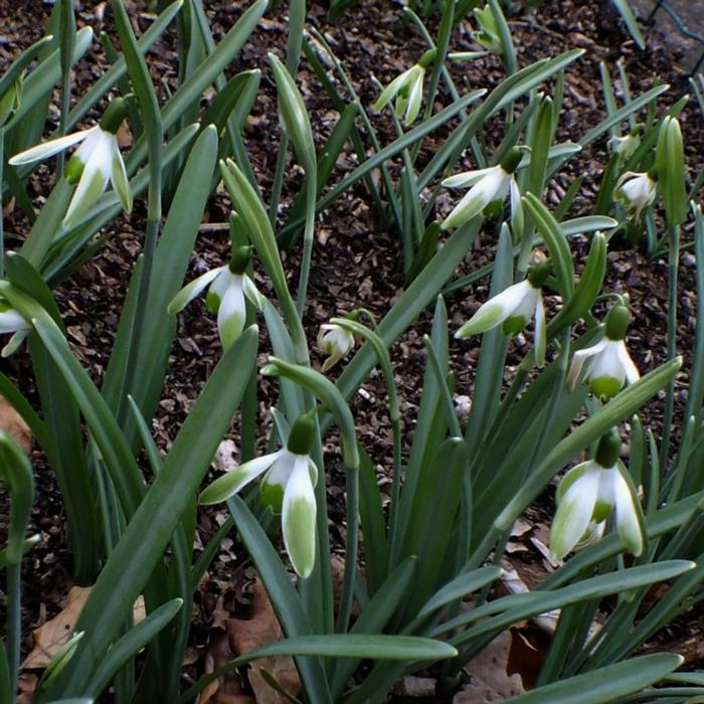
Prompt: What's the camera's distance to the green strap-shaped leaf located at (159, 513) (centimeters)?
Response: Somewhere near 29.3 cm.

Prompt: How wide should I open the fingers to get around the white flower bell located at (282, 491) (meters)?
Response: It measures about 0.025 m.

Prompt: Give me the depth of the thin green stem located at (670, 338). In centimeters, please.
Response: 41.6 cm.

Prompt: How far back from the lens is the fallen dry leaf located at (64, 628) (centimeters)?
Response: I'd estimate 36.6 cm.

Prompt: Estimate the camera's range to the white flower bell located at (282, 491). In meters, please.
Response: The white flower bell located at (282, 491) sits about 0.281 m away.

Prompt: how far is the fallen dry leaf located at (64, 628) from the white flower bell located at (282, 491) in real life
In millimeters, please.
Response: Just about 111 mm.

